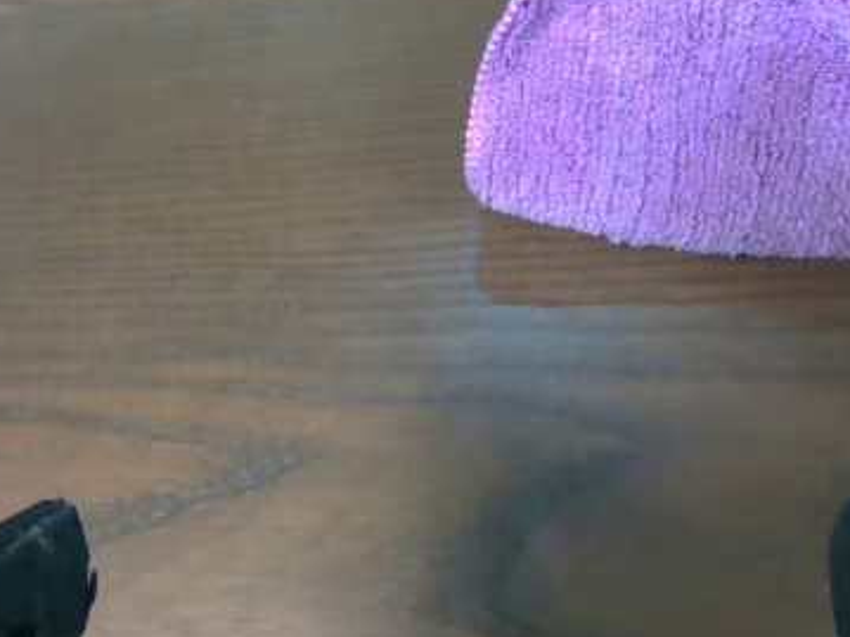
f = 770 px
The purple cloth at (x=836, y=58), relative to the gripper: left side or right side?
right

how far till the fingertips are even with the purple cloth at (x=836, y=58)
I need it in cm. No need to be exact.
11 cm

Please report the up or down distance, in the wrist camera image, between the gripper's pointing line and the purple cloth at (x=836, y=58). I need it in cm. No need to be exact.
up: 4 cm

